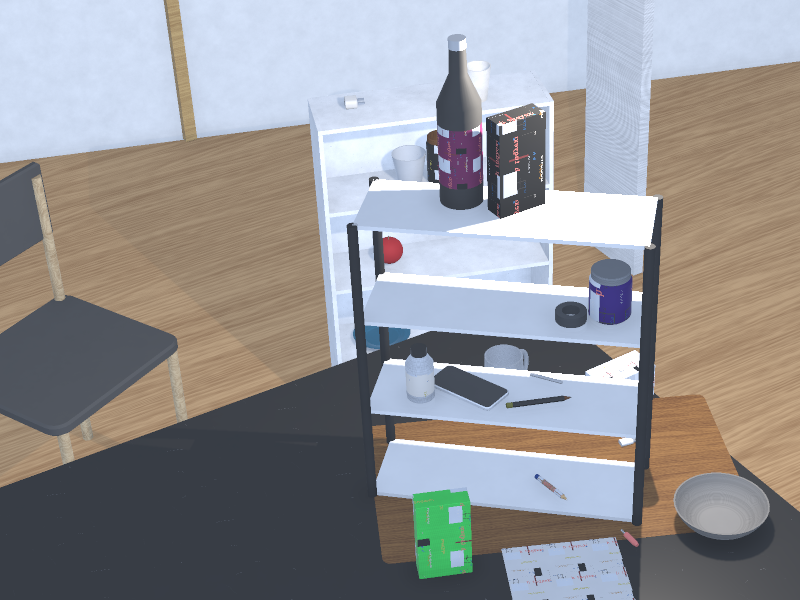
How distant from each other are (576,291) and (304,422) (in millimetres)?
685

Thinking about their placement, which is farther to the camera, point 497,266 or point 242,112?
point 242,112

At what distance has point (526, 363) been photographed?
3181 millimetres

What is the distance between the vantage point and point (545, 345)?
10.908 ft

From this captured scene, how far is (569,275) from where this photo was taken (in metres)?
4.827

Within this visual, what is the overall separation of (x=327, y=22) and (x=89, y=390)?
2.333 metres

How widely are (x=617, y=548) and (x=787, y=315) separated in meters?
1.996

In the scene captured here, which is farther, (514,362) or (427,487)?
(514,362)

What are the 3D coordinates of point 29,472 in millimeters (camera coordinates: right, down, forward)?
(-995, 463, 4141)

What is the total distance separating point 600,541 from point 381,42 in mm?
3215

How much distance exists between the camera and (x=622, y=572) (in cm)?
273.2

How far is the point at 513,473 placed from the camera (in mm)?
2961

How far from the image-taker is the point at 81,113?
18.380 feet

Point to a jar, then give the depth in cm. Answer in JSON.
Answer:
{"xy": [610, 291], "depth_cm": 263.0}

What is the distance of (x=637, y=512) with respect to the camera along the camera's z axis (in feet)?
9.231

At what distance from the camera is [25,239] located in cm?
383.8

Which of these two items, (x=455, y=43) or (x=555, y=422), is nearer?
(x=455, y=43)

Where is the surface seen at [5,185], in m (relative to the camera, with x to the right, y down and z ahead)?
(-0.954, -0.277, 3.730)
